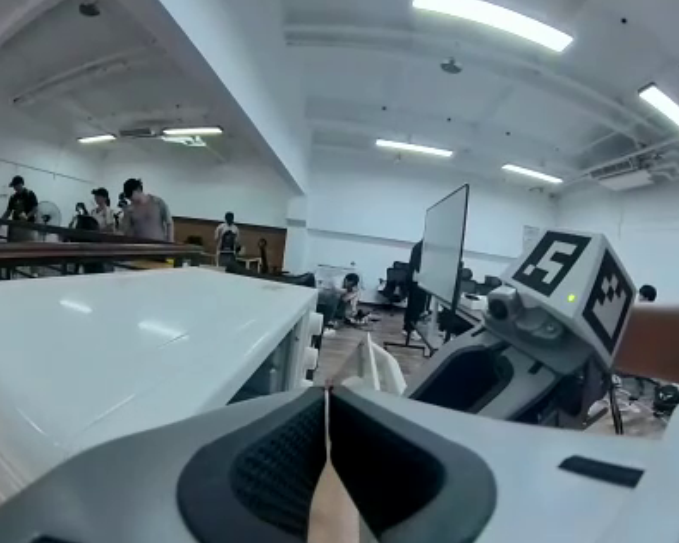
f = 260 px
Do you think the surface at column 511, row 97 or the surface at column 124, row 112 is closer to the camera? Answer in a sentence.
Of the surface at column 511, row 97 and the surface at column 124, row 112, the camera is closer to the surface at column 511, row 97.
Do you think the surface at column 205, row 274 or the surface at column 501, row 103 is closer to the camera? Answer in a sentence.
Of the surface at column 205, row 274 and the surface at column 501, row 103, the camera is closer to the surface at column 205, row 274.
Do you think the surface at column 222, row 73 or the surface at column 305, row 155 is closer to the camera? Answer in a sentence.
Of the surface at column 222, row 73 and the surface at column 305, row 155, the camera is closer to the surface at column 222, row 73.
